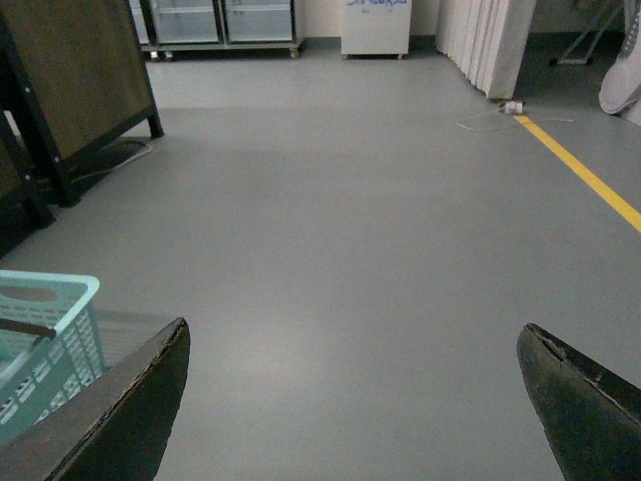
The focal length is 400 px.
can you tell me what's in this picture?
it's a view across a mostly empty grey floor, with a plastic basket and dark-framed furniture on the left, a yellow line on the right, some cabinets at the back, and two dark gripper fingers in the foreground.
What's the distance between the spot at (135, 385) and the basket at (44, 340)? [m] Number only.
0.582
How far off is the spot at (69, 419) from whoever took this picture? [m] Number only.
0.065
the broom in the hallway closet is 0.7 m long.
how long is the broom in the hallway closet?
the broom is 0.7 m long.
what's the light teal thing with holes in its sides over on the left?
it's a plastic basket.
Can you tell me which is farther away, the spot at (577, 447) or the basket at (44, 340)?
basket at (44, 340)
